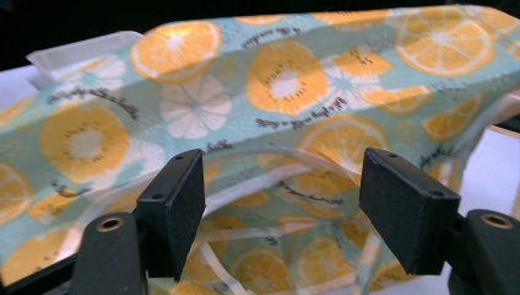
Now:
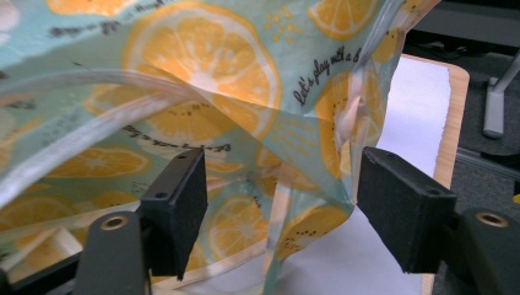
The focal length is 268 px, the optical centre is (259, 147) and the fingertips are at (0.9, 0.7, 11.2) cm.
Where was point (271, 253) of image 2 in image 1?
[359, 289]
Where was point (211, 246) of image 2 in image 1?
[299, 273]
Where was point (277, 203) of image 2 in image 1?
[368, 249]
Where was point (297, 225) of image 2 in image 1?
[388, 269]
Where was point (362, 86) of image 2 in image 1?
[449, 172]
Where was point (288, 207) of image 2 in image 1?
[379, 254]
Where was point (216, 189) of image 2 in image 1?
[307, 228]
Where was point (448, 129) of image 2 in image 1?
[517, 203]
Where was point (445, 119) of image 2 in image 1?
[515, 193]
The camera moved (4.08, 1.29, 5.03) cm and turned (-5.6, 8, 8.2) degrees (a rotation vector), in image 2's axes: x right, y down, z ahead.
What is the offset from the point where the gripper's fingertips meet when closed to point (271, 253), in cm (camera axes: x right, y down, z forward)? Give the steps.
In image 1: (359, 289)
Lens distortion: small
Corrected for the turn = (359, 289) rotated by (5.6, -8, -8.2) degrees = (331, 240)
Parallax in x = 331 - 271 = 60 px
Pixels from centre = 331 - 259 = 72 px
Depth = (focal length * move right - pixels from centre * move ahead) / parallax = (268 * 4.08 - 72 * 5.03) / 60 = (1093.44 - 362.16) / 60 = 731.28 / 60 = 12.2 cm
Right of the camera = (x - centre x) * depth / focal length = (271 - 259) * 12.2 / 268 = 0.5 cm
Down from the camera = (y - centre y) * depth / focal length = (253 - 147) * 12.2 / 268 = 4.8 cm
Offset = (right, down, depth) - fingertips = (0.5, 4.8, 12.2) - (0.9, 0.7, 11.2) = (-0.4, 4.1, 1.0) cm
Would the fingertips close on that exact spot? no
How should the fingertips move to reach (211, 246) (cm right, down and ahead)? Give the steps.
In image 1: (299, 273)
Lens distortion: small
Corrected for the turn = (299, 273) rotated by (5.6, -8, -8.2) degrees = (275, 237)
Parallax in x = 275 - 211 = 64 px
Pixels from centre = 275 - 259 = 16 px
Depth = (focal length * move right - pixels from centre * move ahead) / parallax = (268 * 4.08 - 16 * 5.03) / 64 = (1093.44 - 80.48) / 64 = 1012.96 / 64 = 15.8 cm
Right of the camera = (x - centre x) * depth / focal length = (211 - 259) * 15.8 / 268 = -2.8 cm
Down from the camera = (y - centre y) * depth / focal length = (246 - 147) * 15.8 / 268 = 5.8 cm
Offset = (right, down, depth) - fingertips = (-2.8, 5.8, 15.8) - (0.9, 0.7, 11.2) = (-3.7, 5.1, 4.6) cm
Would the fingertips close on that exact spot? no
